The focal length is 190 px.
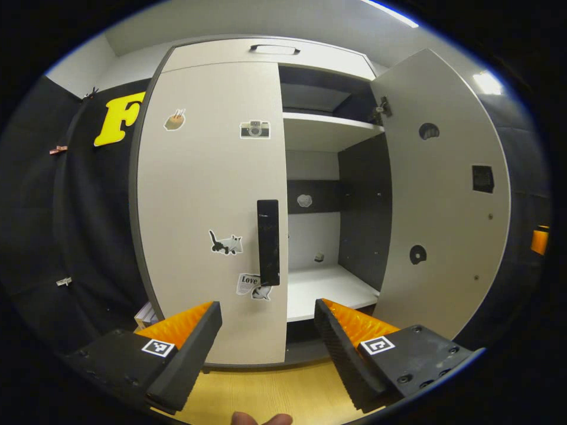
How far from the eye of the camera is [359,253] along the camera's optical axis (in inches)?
20.73

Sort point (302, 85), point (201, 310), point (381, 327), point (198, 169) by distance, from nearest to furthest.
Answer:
point (381, 327) → point (201, 310) → point (198, 169) → point (302, 85)

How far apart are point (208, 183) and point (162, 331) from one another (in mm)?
245

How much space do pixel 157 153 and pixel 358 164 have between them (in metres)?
0.493

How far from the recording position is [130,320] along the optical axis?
0.574 m

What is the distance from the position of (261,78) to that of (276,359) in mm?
720

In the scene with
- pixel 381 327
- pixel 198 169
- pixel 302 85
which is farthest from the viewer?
pixel 302 85

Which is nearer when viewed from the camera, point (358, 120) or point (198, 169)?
point (198, 169)

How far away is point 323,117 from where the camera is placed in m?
0.342

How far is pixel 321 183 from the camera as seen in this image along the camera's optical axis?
632 mm

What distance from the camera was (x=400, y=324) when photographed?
0.911ft

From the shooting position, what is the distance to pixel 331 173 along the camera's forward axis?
0.634m

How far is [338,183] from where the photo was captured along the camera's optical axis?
2.116ft

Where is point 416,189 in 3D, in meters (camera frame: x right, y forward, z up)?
(0.240, 0.280, 0.047)

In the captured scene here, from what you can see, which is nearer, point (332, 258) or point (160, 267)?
point (160, 267)

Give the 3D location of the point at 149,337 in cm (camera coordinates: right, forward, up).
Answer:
(-7.3, 6.3, -8.0)

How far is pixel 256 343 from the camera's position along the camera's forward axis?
330 millimetres

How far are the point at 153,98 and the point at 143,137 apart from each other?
3.88 inches

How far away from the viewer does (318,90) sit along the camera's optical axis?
42.2 cm

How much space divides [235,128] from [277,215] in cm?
17.2

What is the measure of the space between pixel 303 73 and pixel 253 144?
272 millimetres

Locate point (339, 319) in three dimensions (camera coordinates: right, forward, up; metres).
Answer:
(0.039, 0.104, -0.080)

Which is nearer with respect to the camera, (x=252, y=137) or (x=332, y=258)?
(x=252, y=137)
